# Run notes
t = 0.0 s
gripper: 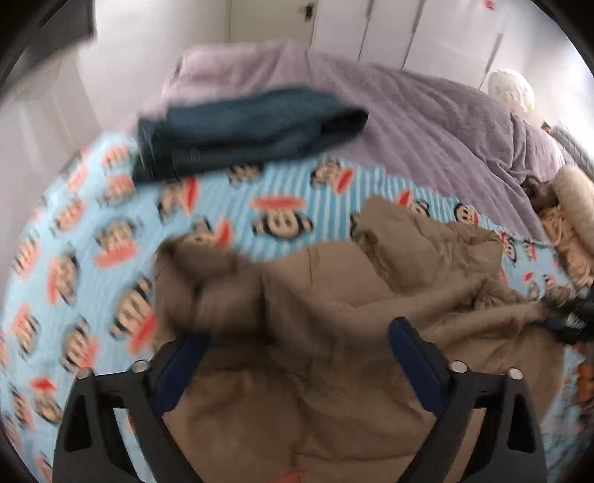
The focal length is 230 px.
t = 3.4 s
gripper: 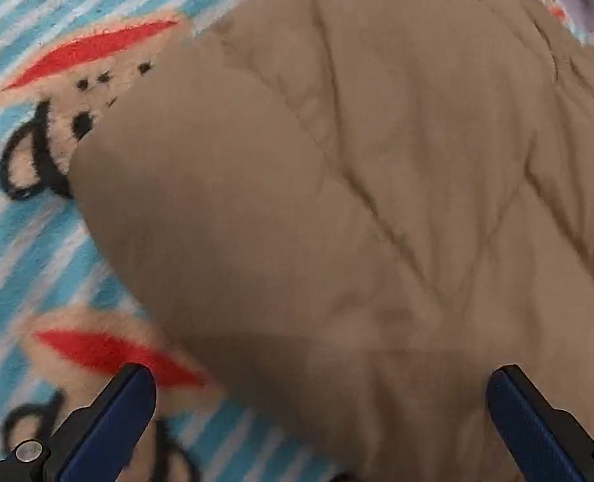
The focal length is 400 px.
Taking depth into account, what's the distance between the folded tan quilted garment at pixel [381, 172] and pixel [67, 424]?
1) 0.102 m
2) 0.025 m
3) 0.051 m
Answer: 1
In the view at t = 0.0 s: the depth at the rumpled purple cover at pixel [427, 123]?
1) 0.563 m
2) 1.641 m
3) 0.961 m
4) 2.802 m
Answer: 1
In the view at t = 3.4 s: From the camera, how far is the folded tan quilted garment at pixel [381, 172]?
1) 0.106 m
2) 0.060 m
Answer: 1
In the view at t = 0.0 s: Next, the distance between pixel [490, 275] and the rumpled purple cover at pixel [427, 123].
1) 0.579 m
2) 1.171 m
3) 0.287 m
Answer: 1
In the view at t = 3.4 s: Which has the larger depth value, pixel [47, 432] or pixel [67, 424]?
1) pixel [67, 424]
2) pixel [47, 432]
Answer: 2
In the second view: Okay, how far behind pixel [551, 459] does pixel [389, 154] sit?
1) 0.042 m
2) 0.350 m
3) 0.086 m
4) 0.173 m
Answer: 1
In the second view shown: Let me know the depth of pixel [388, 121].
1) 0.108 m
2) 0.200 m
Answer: 1
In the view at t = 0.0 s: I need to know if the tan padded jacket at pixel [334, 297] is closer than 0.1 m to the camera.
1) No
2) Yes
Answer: 1
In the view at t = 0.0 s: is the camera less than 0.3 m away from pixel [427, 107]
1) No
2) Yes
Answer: 1
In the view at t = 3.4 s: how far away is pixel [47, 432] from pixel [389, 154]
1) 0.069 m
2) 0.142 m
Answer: 2
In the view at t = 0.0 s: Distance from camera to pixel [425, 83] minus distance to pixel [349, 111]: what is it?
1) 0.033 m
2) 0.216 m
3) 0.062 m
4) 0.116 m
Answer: 2
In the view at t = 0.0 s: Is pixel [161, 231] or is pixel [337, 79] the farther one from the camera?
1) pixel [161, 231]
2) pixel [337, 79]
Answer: 2
